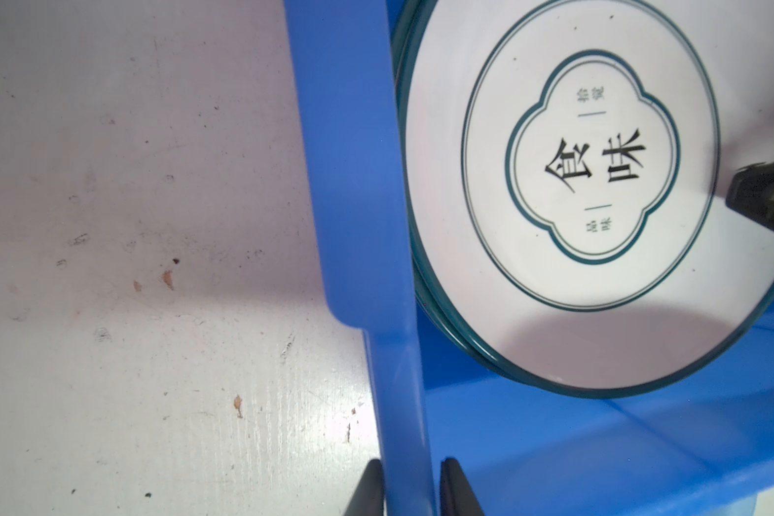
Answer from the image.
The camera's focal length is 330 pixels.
Question: from the fingertips, is the plastic bin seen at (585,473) under 10 centimeters away
a: No b: Yes
Answer: b

